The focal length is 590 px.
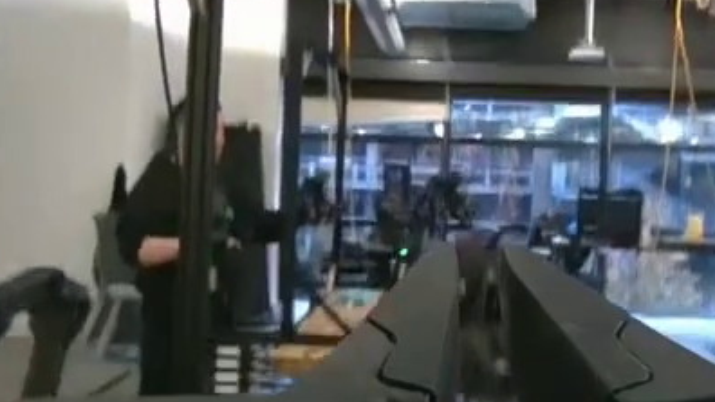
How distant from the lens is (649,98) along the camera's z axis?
160.13 inches

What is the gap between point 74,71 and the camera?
4.002m

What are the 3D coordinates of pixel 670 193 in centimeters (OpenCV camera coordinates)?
(225.1, -4.7, 398.9)

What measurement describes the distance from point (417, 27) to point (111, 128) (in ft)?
7.365

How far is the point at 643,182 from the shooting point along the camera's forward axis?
4.028 meters

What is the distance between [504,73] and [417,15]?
2.548 feet

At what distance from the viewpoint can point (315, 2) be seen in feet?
14.579

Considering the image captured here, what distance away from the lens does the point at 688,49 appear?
4.028 m

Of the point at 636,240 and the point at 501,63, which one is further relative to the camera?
the point at 501,63

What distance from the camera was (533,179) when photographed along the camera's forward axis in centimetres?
418.1

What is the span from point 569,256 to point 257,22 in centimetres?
283.7

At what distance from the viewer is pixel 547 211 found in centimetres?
414.6

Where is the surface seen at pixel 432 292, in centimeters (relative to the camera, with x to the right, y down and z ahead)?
(1.1, 1.3, 8.2)

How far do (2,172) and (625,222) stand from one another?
397.7 cm

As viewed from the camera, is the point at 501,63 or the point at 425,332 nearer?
the point at 425,332

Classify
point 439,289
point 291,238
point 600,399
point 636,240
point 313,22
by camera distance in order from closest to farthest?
point 600,399
point 439,289
point 291,238
point 636,240
point 313,22

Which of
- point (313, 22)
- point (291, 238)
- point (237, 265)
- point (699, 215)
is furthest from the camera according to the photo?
point (313, 22)

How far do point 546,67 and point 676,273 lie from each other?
174.9 cm

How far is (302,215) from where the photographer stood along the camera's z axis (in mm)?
2898

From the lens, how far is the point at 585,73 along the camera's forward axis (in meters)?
4.186

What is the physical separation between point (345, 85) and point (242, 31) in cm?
89.5

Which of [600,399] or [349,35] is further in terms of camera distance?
[349,35]

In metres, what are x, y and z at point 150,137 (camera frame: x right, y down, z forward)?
(-1.339, -0.421, 4.051)
